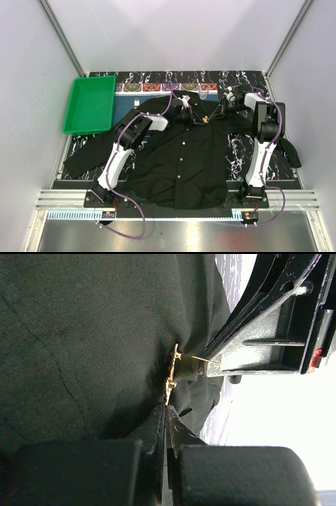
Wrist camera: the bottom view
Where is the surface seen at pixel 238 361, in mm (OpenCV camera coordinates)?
(53, -16, 154)

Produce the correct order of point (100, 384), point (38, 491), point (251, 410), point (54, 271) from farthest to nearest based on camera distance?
point (251, 410) → point (100, 384) → point (54, 271) → point (38, 491)

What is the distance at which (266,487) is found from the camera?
3.1 cm

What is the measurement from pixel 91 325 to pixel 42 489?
6.3cm

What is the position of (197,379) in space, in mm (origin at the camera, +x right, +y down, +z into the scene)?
(27, -2, 196)

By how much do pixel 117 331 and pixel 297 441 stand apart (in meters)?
0.752

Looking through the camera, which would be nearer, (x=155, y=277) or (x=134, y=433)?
(x=134, y=433)

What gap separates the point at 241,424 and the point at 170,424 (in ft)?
2.249

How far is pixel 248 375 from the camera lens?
61.4 centimetres

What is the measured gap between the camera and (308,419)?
0.604 metres

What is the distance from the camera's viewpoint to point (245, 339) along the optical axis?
150 mm

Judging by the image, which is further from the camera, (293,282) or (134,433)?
(293,282)

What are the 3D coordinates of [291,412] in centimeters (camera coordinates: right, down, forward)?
(37.3, 9.2, 61.6)

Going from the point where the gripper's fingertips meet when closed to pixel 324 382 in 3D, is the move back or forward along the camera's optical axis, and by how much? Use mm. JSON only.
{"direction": "forward", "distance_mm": 386}

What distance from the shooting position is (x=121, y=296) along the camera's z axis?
9.3 cm

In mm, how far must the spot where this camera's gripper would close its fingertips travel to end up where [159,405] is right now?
13

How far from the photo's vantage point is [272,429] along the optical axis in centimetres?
67.8

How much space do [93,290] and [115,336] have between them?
0.86 inches

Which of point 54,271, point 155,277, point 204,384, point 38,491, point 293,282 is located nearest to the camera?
point 38,491

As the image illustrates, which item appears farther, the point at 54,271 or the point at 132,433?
the point at 132,433

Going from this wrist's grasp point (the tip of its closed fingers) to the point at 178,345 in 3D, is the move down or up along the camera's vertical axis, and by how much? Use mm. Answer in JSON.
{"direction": "up", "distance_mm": 49}

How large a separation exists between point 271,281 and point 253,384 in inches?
19.82

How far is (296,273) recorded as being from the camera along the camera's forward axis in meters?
0.138

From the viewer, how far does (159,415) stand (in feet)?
0.385

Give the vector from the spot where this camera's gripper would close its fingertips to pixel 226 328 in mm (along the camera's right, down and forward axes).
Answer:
(46, -60, 6)

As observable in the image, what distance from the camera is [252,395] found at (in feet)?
2.108

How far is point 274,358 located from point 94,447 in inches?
6.71
